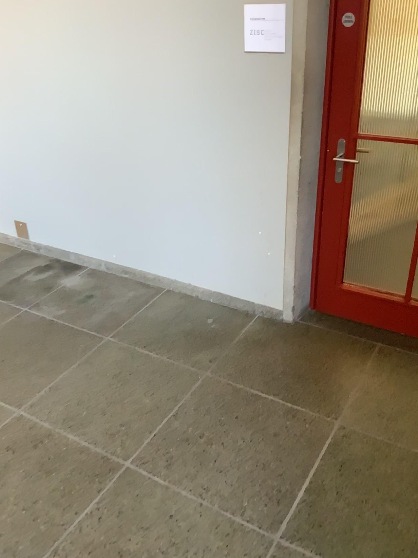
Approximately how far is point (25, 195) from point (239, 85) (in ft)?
6.78

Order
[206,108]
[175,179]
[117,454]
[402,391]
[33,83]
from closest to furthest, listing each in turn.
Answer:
[117,454] → [402,391] → [206,108] → [175,179] → [33,83]

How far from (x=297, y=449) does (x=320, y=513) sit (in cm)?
33

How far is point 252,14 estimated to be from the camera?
2.54 metres

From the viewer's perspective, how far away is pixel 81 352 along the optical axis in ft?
10.2

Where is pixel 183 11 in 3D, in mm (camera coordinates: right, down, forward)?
(-129, -1348, 2724)

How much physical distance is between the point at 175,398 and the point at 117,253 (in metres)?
1.42

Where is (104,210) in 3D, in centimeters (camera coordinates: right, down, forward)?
(-72, -47, 370)

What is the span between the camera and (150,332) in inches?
127

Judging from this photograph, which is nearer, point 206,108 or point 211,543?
point 211,543

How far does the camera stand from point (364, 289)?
3106 mm

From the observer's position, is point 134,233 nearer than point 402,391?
No

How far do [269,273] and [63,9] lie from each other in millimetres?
1932

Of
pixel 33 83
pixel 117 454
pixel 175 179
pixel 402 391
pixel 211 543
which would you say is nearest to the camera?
pixel 211 543

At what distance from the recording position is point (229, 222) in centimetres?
319

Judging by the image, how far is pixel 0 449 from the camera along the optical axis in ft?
8.19

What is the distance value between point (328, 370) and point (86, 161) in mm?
2038

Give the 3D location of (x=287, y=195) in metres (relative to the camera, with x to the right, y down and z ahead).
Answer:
(0.41, -0.44, 2.83)

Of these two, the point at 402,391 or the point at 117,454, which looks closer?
the point at 117,454

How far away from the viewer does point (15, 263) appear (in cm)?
408

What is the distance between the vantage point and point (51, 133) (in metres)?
3.62

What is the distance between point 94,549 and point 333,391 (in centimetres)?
134

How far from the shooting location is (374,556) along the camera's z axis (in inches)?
77.6
